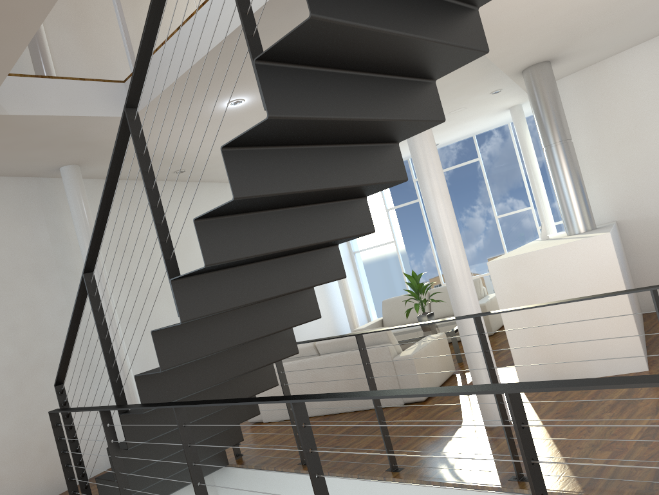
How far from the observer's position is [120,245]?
17.0 feet

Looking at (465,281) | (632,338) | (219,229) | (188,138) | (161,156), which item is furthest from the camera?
(161,156)

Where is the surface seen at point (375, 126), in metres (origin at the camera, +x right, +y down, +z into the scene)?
(0.16, -0.48, 2.02)

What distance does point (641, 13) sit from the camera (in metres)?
3.89

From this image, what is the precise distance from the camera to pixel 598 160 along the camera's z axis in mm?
5035

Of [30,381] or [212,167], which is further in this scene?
[212,167]

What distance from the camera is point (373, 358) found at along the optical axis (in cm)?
412

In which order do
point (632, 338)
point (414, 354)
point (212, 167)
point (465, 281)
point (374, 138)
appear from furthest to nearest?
point (212, 167) > point (414, 354) > point (632, 338) > point (465, 281) > point (374, 138)

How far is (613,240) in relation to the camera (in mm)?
3536

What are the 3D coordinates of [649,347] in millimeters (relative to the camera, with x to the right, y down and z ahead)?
(2158, 575, 3853)

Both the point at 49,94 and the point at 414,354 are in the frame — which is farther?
the point at 414,354

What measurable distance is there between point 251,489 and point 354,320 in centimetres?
457

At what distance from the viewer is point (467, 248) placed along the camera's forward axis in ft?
27.1

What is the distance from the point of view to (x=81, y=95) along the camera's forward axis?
11.9ft

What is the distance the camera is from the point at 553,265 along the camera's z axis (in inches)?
140

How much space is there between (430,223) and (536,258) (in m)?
0.87

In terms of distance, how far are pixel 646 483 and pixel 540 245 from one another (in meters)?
2.24

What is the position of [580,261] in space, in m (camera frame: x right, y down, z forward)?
(1.53, -0.01, 3.47)

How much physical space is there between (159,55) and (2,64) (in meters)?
1.00

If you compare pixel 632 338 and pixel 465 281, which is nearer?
pixel 465 281

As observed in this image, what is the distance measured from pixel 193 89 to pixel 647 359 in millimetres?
3347

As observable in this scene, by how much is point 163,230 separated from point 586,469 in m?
1.92

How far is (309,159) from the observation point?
2025mm
